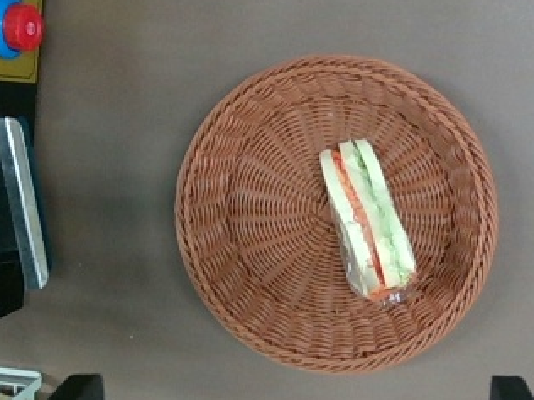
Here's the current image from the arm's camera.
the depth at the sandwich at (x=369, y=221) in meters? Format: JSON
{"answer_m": 0.581}
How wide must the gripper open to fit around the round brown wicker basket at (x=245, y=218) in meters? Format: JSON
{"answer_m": 0.291}
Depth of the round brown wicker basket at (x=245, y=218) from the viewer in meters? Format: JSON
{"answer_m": 0.646}
